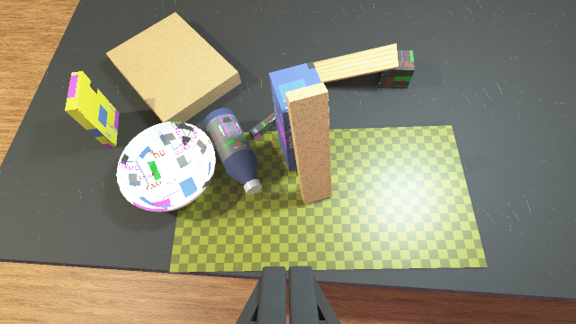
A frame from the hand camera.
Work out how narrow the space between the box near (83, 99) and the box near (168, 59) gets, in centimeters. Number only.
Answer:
5.7
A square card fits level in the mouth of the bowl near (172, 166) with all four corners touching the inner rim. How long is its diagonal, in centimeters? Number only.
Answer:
17.0
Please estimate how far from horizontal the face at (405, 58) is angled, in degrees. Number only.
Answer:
0
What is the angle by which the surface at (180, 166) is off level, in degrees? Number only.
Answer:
0
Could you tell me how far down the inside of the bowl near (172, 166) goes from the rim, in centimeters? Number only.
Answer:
4.8
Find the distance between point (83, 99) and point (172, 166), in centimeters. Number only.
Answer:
19.2
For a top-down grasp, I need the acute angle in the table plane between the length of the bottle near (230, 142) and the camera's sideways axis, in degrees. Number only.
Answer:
63
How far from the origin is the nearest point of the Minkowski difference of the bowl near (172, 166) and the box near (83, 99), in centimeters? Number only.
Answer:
6.2
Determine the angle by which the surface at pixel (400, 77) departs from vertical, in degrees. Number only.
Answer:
0
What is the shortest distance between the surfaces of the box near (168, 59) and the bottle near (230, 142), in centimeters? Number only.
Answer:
5.7
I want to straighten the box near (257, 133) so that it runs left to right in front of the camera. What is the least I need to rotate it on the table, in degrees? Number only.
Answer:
41
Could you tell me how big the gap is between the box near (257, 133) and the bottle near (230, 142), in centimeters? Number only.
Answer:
1.3
